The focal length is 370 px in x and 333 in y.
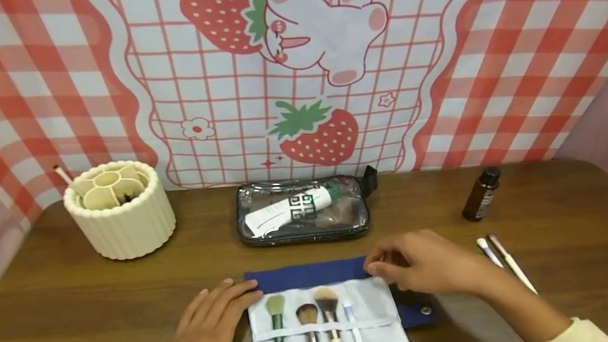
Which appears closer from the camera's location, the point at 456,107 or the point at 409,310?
the point at 409,310

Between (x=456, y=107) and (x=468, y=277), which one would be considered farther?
(x=456, y=107)

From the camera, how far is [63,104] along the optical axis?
1.674ft

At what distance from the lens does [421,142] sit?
669mm

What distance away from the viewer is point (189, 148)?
594 millimetres

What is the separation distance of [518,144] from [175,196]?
2.078ft

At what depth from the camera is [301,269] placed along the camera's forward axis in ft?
1.70

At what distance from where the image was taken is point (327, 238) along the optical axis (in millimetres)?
556

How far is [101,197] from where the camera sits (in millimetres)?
476

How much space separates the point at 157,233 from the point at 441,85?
0.50 m

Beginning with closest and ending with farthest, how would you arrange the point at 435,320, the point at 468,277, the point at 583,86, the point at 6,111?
the point at 468,277 < the point at 435,320 < the point at 6,111 < the point at 583,86

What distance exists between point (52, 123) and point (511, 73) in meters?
0.69

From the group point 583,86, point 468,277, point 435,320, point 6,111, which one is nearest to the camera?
point 468,277

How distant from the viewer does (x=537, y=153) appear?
70.9 centimetres

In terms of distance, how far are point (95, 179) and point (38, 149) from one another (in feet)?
0.48

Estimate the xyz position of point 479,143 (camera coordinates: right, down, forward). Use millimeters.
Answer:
(316, -53, 684)

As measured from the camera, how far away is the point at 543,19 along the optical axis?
0.54 metres

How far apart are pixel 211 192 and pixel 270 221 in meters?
0.16

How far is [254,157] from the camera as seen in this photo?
624 millimetres

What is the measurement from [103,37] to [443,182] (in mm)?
587

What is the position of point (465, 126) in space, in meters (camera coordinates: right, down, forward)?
(0.277, -0.085, 0.652)

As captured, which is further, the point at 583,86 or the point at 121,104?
the point at 583,86

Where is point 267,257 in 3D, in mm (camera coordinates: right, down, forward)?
(-54, 141, 538)
